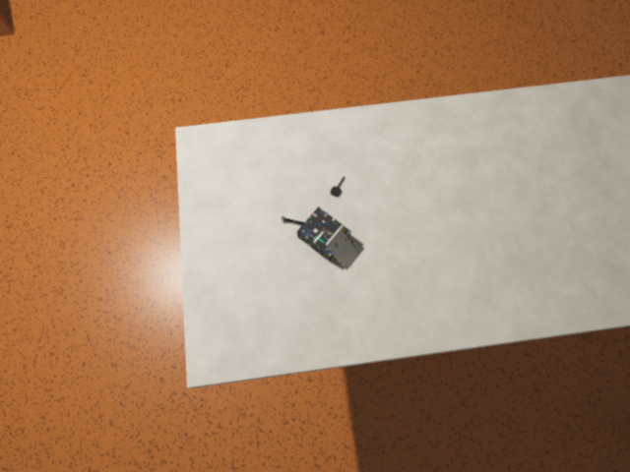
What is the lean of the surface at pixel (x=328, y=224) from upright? 90°
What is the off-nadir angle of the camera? 19°
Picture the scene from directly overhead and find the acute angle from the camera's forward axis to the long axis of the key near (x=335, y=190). 29°
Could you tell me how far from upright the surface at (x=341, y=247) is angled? 41°
